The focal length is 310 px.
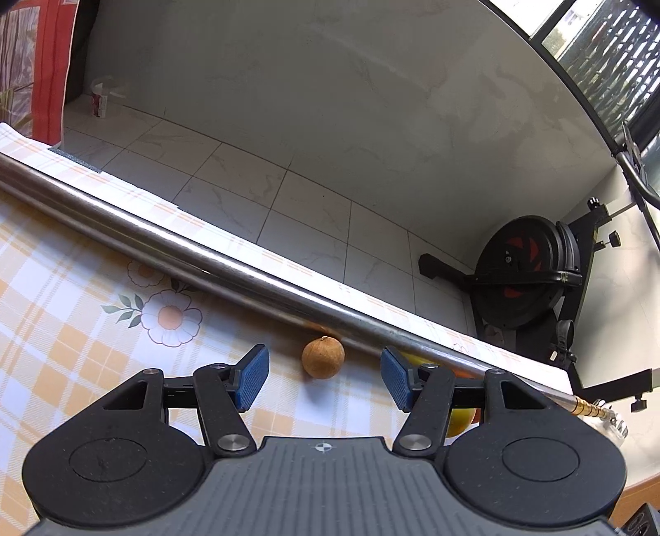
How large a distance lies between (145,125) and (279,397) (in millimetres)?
1259

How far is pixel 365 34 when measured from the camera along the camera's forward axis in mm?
762

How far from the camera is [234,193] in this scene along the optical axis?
994mm

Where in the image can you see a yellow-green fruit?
(460, 420)

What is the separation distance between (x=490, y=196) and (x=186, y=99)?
1303 millimetres

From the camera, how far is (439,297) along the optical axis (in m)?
1.20

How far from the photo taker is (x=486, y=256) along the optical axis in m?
1.16

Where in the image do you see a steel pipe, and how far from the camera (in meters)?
[206, 255], 0.184 meters

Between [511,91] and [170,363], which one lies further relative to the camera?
[511,91]

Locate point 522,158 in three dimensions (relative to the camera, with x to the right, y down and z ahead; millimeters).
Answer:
(790, -481, 985)

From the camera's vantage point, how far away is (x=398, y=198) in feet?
4.06

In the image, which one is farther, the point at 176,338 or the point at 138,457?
the point at 176,338

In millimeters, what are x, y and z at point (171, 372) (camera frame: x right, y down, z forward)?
(-88, 54, 156)

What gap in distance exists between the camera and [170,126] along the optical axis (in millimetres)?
1038

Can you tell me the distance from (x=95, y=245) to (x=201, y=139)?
110.3 cm

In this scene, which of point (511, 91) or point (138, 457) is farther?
point (511, 91)

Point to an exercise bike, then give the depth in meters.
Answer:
(532, 272), 0.902 meters

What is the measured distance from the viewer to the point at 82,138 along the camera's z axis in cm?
78.3

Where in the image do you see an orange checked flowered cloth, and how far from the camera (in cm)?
[62,330], 13.1 cm

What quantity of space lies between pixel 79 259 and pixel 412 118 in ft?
3.60

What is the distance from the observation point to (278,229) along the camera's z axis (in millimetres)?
993

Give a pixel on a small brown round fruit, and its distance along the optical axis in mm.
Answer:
[322, 357], 187 mm
